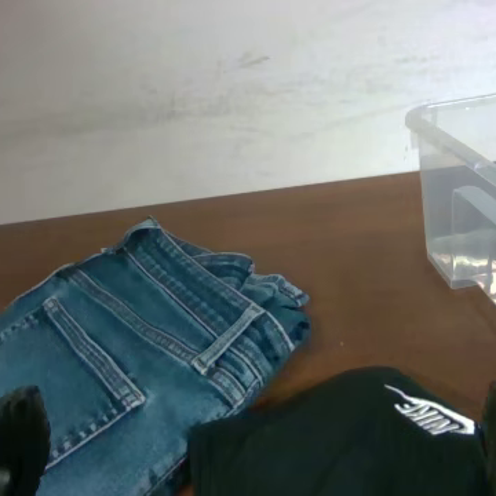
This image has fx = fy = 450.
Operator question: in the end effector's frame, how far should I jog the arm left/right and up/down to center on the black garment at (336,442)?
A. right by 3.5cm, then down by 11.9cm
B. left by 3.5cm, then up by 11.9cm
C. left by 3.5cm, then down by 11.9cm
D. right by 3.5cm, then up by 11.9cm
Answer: A
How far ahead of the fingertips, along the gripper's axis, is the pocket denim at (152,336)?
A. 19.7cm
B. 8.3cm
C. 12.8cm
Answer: A
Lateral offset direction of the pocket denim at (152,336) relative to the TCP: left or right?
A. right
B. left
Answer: B
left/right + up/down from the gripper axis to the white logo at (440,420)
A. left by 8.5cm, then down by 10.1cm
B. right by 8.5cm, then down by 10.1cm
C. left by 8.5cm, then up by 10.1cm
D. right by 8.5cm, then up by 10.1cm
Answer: B
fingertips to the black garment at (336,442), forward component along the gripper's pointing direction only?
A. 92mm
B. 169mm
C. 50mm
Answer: A
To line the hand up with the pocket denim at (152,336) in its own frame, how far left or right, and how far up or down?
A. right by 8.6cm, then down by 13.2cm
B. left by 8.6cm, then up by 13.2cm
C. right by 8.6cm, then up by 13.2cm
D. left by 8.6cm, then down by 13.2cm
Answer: D
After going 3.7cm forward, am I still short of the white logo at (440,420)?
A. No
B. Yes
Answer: B
